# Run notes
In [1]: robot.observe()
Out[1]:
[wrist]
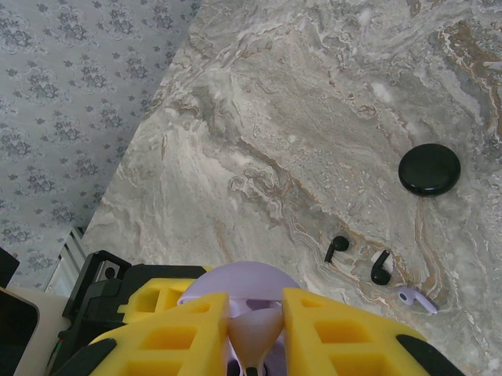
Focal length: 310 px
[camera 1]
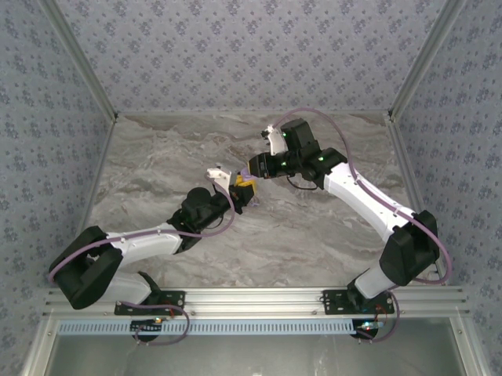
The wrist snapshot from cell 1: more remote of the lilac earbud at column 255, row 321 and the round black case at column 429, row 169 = the round black case
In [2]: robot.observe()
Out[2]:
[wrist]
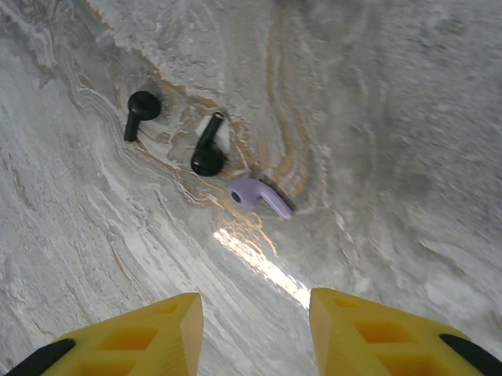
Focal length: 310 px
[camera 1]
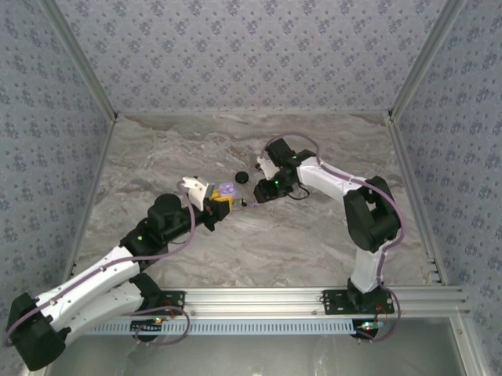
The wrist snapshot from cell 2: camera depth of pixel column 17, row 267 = 244 millimeters
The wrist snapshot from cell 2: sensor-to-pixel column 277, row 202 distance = 147 millimeters
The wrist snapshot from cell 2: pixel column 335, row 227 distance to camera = 144 millimeters
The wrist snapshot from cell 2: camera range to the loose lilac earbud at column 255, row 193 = 149 millimeters
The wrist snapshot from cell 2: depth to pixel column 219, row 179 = 163 millimeters
